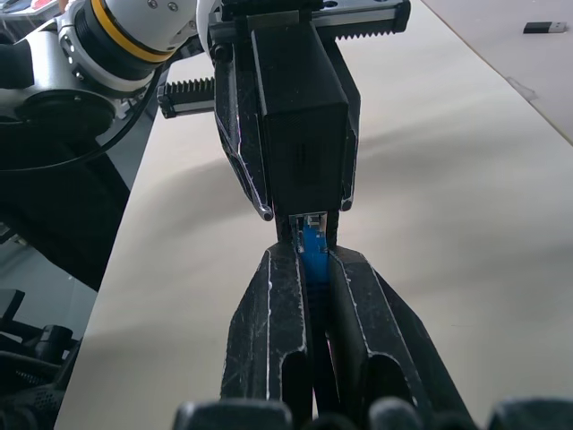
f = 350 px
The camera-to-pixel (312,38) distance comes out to 9.9 cm.
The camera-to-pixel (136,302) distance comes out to 26.6 cm.
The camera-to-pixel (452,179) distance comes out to 24.9 cm.
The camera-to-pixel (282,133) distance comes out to 8.4 cm.
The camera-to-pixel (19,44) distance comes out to 23.2 cm.
